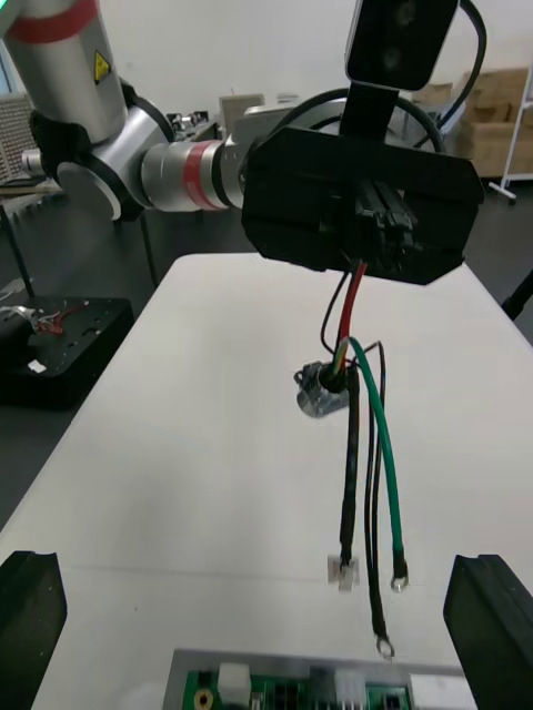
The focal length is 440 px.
Find the distance between the point at <177, 185> and the camera.
[A] 97.5 cm
[B] 21.9 cm
[C] 46.2 cm
=> C
Need to know the nearer one: the point at <189, 671> or the point at <452, 50>.
[A] the point at <452, 50>
[B] the point at <189, 671>
=> B
Quick one: depth of the point at <134, 570>?
[A] 197.0 cm
[B] 91.8 cm
[C] 42.8 cm
=> C
Do you think the point at <327, 243> or the point at <234, 297> is closer to the camera?
[A] the point at <327, 243>
[B] the point at <234, 297>
=> A
Depth estimate for the point at <73, 280>, please.
[A] 560.7 cm
[B] 2018.6 cm
[C] 295.5 cm
[D] 1063.9 cm
=> C
